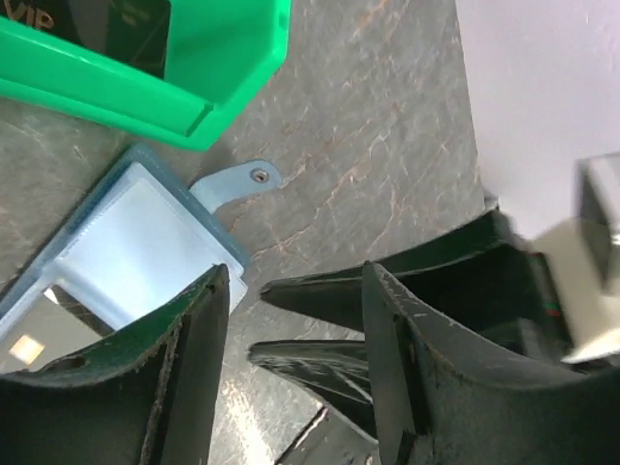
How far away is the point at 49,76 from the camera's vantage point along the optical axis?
16.7cm

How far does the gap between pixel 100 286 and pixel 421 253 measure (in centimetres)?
15.2

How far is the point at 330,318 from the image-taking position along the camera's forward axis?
0.251m

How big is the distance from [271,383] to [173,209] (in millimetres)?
147

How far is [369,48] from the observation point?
411 millimetres

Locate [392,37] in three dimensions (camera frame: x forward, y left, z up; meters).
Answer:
(0.446, -0.080, 0.189)

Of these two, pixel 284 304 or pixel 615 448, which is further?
pixel 284 304

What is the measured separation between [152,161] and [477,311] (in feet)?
0.582

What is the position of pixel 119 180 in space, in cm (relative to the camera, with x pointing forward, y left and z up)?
(22.1, 9.1, 2.5)

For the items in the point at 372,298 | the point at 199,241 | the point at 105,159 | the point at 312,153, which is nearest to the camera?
the point at 372,298

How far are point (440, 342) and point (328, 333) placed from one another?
29.3 cm

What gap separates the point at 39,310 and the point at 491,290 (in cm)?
19.7

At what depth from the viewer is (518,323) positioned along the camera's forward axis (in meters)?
0.182

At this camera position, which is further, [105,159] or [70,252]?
[105,159]

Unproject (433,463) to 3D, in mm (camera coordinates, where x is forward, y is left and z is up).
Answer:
(73, -19, -36)

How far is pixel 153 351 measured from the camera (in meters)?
0.081

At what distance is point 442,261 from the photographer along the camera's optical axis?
0.717 feet

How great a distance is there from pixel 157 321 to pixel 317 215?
26.6 centimetres

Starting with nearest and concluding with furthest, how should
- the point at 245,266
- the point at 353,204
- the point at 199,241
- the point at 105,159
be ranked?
the point at 105,159 < the point at 199,241 < the point at 245,266 < the point at 353,204

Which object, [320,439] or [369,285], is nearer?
[369,285]

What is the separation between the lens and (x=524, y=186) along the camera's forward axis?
660 mm

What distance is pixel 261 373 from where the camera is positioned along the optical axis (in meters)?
0.315

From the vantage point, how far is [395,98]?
451 mm
